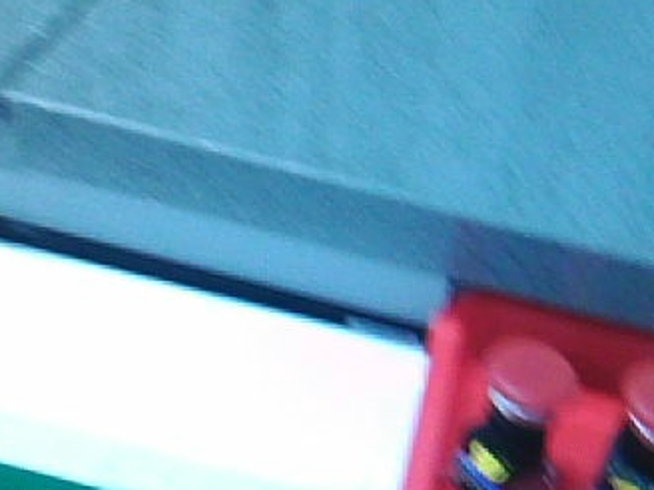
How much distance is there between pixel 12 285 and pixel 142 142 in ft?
0.363

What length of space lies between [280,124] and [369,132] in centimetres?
4.4

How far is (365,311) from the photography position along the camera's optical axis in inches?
20.25

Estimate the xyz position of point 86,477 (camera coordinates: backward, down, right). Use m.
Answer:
(-0.422, 0.100, -0.103)

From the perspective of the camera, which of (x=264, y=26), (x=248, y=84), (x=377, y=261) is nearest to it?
(x=377, y=261)

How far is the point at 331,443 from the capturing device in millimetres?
453

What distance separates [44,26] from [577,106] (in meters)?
0.282

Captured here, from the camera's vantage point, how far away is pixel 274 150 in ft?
1.510

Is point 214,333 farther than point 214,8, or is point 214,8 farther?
point 214,8

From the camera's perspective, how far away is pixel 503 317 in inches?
18.79

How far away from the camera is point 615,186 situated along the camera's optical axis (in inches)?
18.92

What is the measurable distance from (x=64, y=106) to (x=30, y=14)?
3.47 inches

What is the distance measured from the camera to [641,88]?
562mm

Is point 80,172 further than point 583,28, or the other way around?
point 583,28

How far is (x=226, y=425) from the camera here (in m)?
0.454

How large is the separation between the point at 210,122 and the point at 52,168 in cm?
8.0

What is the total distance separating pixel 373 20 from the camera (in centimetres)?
57.9

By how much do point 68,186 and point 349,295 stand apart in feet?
0.500

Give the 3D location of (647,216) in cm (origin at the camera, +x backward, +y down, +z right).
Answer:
(-46.5, -1.4, 15.2)

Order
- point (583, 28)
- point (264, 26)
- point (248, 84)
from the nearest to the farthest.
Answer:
point (248, 84) < point (264, 26) < point (583, 28)

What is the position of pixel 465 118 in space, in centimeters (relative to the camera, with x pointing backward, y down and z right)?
(-50.8, -6.5, 7.1)

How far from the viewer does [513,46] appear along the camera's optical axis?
58.1cm
